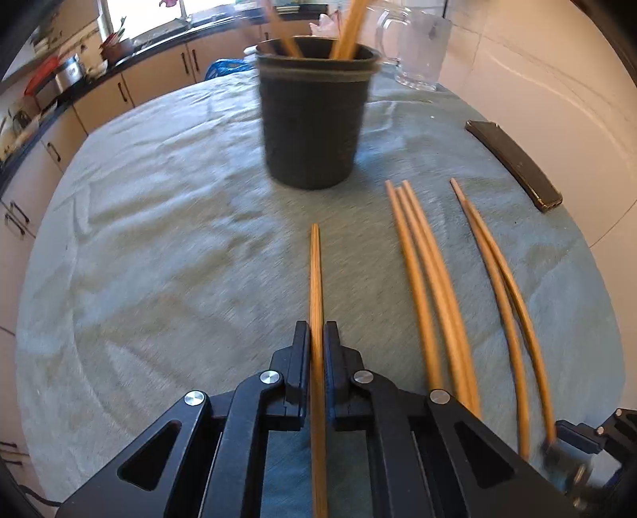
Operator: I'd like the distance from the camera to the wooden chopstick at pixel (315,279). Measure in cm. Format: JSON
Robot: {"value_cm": 14.0}
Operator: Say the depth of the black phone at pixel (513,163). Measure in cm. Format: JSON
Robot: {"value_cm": 21.2}
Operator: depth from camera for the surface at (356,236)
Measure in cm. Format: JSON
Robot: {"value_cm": 15.8}
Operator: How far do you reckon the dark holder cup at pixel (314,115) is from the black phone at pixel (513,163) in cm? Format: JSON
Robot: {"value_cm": 26.7}
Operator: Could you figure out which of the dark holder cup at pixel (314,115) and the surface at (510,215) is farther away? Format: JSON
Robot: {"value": "surface at (510,215)"}
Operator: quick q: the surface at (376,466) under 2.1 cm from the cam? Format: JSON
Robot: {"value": false}
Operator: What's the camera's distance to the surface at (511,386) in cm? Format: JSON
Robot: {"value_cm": 10.8}
